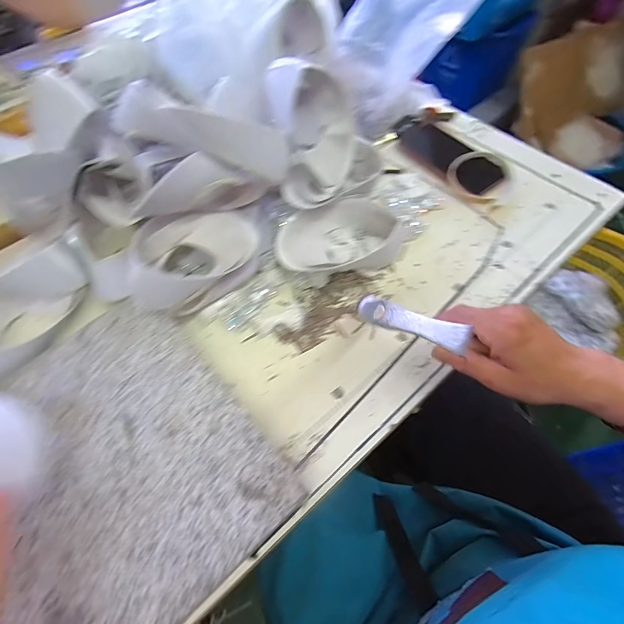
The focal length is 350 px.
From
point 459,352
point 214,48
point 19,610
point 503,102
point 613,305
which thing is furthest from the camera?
point 503,102

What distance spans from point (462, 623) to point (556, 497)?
0.378 metres

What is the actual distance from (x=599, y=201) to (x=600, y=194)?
0.012 meters

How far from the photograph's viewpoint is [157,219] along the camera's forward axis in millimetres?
372

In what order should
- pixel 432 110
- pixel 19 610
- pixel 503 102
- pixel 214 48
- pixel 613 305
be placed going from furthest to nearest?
pixel 503 102
pixel 613 305
pixel 432 110
pixel 214 48
pixel 19 610

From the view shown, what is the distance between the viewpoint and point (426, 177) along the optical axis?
0.511 m

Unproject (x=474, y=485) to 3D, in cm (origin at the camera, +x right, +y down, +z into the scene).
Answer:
(27.7, 29.7, 59.6)

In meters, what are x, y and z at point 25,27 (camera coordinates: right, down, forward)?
(-0.621, -0.617, 0.758)

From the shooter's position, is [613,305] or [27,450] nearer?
[27,450]

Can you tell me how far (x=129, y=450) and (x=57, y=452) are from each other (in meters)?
0.068

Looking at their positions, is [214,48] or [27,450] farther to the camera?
[214,48]

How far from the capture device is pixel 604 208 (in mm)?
473

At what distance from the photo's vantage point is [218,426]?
33.7 cm

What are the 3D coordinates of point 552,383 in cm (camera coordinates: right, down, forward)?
(18.9, 5.6, 27.4)

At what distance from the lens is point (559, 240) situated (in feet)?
1.457

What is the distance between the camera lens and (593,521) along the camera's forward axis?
0.476m

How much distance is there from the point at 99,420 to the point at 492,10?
173.6cm

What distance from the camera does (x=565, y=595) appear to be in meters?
0.218

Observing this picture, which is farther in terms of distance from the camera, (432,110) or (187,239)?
(432,110)

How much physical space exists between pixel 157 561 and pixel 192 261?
1.052 ft

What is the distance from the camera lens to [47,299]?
43.1 centimetres

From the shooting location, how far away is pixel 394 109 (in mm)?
546

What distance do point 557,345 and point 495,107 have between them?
1.468m
